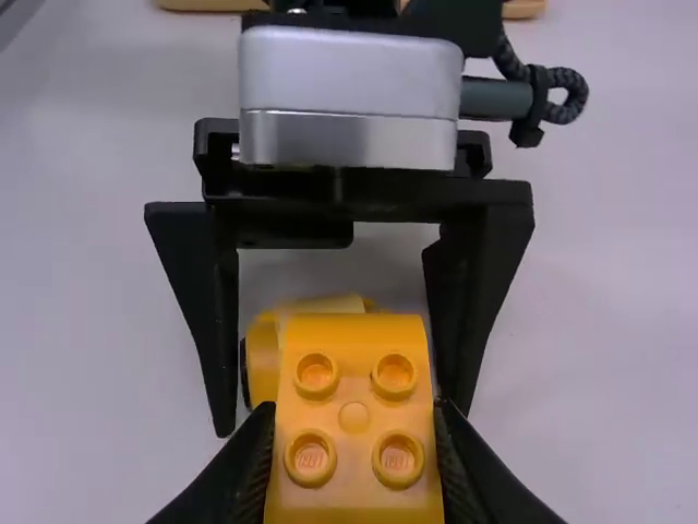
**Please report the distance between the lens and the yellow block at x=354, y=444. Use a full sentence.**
From where the picture was taken, the yellow block at x=354, y=444 is about 81 mm away.

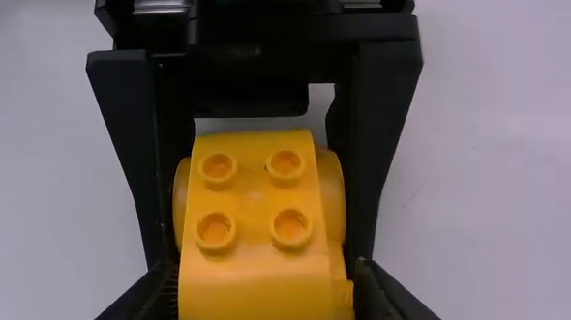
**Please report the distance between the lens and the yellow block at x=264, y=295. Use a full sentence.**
From where the picture was taken, the yellow block at x=264, y=295 is about 80 mm away.

